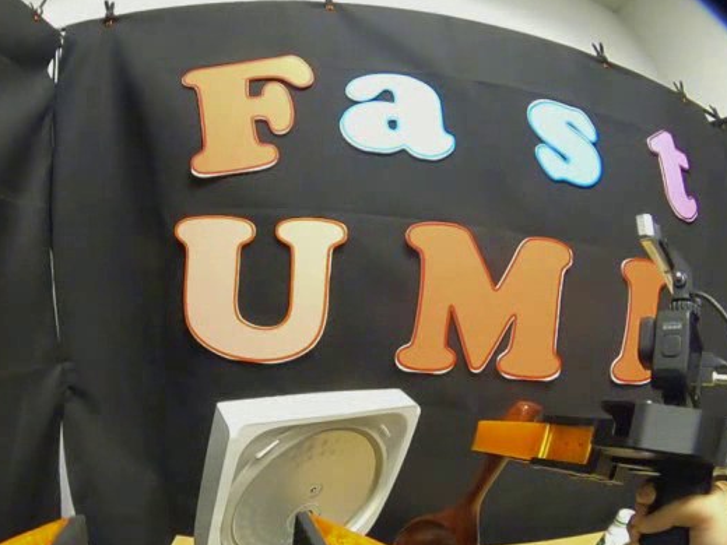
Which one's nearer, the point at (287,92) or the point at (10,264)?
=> The point at (10,264).
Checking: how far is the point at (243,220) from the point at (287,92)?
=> Approximately 33.6 centimeters.
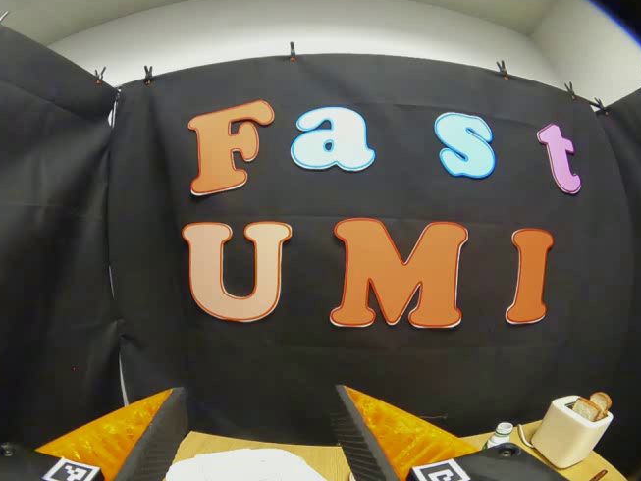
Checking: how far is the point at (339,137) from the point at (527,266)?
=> Approximately 67.7 centimeters.
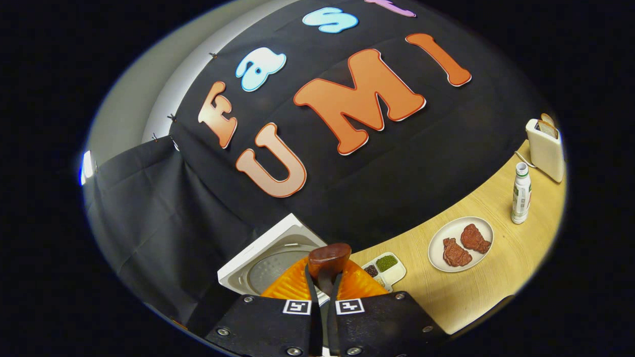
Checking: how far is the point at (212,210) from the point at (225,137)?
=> Approximately 44.1 centimeters.
